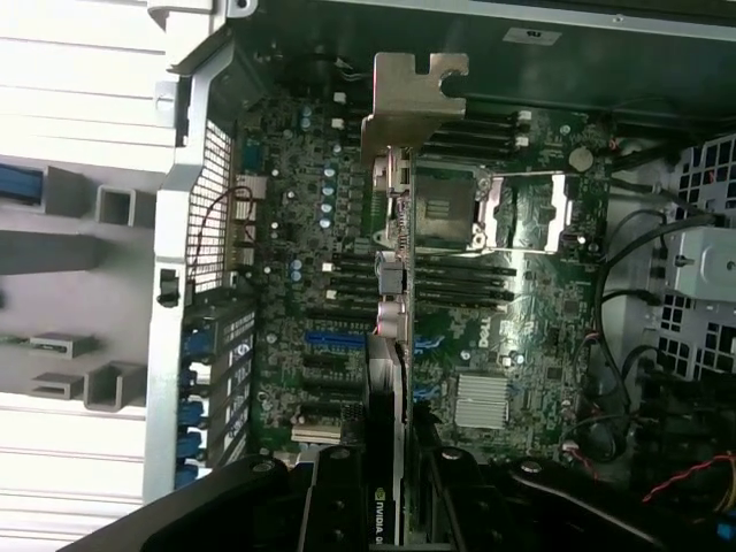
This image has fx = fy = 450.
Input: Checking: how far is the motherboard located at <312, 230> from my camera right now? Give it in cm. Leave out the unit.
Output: 37.7
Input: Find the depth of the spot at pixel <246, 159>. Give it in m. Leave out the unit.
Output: 0.361
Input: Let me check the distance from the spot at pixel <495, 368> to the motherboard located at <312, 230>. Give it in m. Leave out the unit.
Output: 0.194
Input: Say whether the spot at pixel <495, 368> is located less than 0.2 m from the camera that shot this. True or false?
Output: false
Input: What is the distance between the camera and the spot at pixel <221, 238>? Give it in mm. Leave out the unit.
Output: 330
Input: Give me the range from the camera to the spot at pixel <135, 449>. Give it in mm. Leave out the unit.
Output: 406
